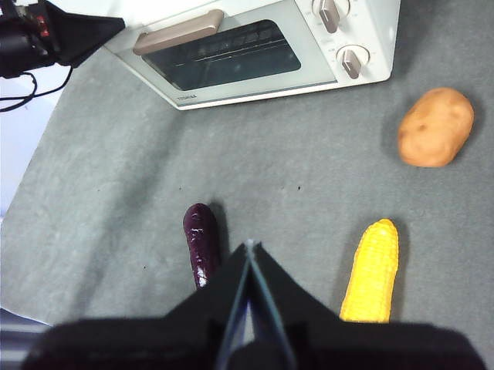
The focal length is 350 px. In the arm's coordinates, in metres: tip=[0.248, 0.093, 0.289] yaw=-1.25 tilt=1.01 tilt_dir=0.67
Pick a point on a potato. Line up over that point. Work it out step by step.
Potato: at (436, 128)
Going straight down, the gripper lands at: (386, 340)
Gap right in the image ≈ 0.093 m
Gap up in the image ≈ 0.180 m
Image right, in the arm's axes = (cos(yaw), sin(yaw)) = (cos(-1.25), sin(-1.25)) = (0.315, -0.949)
Image up, in the arm's axes = (-sin(yaw), cos(yaw)) = (0.949, 0.315)
Move = gap right × image right + gap up × image up = 0.093 × (0.315, -0.949) + 0.180 × (0.949, 0.315) = (0.200, -0.032) m
Goal = tip + move = (0.248, 0.093) + (0.200, -0.032) = (0.448, 0.061) m
Length of the move = √(0.200² + (-0.032)²) = 0.203 m
Lined up to begin with (within 0.02 m)? 0.203 ≥ 0.02, so no
